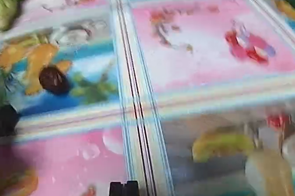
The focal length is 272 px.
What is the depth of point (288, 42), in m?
0.181
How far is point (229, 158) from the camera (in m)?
0.130
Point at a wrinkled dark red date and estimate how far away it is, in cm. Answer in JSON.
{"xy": [53, 81], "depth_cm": 17.4}
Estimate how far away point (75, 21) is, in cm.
24.8
